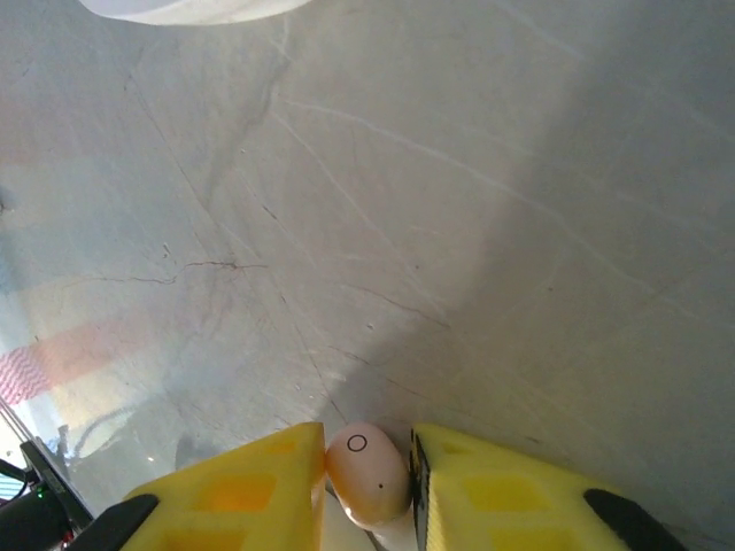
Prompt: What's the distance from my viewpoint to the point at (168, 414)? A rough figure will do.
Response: ~18 cm.

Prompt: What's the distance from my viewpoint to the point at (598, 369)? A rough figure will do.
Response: ~6 cm.

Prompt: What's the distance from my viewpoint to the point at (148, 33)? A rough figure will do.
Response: ~11 cm.

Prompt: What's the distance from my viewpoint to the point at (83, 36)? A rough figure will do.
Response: ~13 cm.

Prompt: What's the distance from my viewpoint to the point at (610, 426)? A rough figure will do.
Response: ~7 cm.

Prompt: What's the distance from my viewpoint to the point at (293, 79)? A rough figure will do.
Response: ~8 cm.

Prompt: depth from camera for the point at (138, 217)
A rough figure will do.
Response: ~14 cm.

